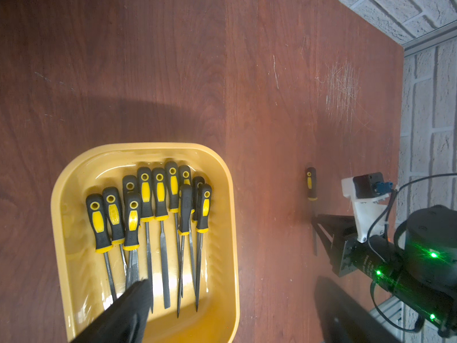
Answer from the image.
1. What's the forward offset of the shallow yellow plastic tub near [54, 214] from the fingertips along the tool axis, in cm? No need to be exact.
approx. 6 cm
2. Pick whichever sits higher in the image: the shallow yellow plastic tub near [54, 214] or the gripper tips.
the shallow yellow plastic tub near [54, 214]
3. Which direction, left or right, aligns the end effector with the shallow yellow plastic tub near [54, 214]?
left
